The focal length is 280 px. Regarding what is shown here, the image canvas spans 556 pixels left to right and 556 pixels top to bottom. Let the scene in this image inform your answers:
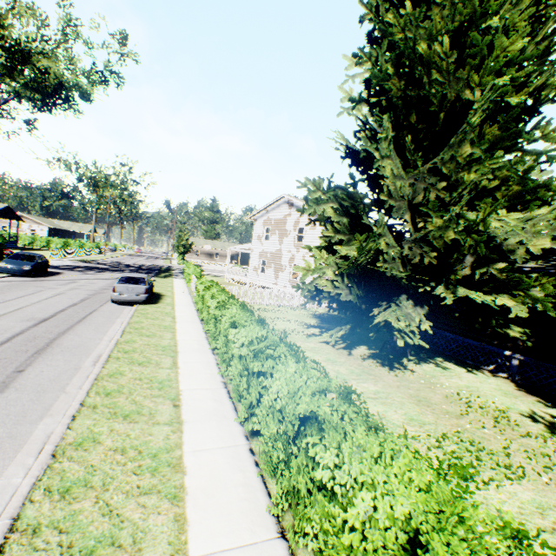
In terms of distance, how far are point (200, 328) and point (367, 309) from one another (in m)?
7.63

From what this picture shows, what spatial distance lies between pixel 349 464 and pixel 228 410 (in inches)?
164

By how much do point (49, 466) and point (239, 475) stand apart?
2.78 m

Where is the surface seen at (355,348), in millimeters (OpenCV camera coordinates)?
(3568, 3249, 12758)

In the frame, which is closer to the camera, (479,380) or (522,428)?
(522,428)

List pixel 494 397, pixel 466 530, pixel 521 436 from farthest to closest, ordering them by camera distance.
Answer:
pixel 494 397, pixel 521 436, pixel 466 530

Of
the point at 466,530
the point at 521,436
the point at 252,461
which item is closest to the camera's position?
the point at 466,530

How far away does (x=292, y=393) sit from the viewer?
12.7 ft

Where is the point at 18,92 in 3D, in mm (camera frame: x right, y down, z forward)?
(-17140, -12260, 18375)

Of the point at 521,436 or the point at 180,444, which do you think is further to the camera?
the point at 521,436

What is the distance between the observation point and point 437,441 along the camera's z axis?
6172 millimetres

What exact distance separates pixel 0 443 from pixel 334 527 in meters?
5.41

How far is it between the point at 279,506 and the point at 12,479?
3.80 meters

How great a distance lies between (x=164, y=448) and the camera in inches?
187

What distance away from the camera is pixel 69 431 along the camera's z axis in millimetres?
4879

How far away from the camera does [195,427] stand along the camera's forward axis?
214 inches

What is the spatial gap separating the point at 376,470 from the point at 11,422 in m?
6.36

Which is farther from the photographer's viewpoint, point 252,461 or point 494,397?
point 494,397

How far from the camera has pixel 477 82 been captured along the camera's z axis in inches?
354

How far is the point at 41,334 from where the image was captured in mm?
9469

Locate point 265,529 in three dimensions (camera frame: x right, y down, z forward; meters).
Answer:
(-0.16, 3.24, 3.58)

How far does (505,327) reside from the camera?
1082cm

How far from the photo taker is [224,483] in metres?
4.21
